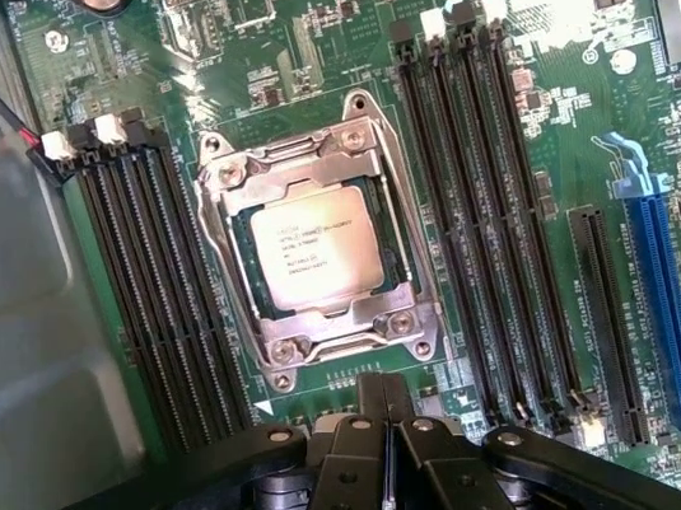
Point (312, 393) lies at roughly 0.20 m from the camera.
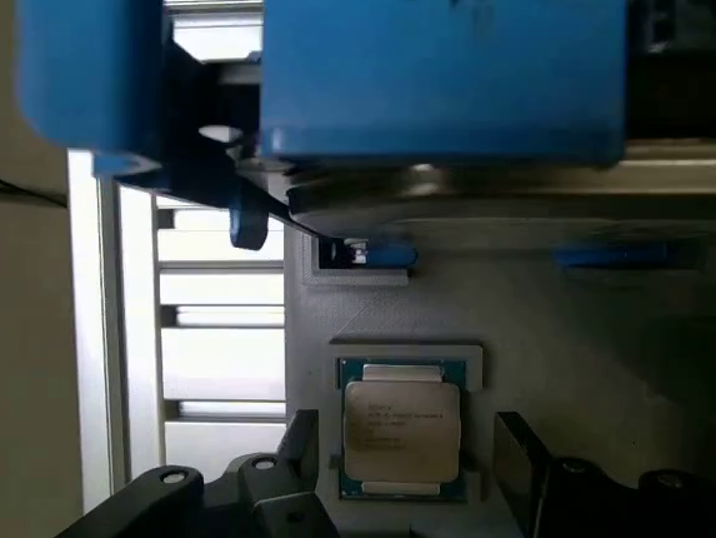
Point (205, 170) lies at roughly 0.05 m from the camera.
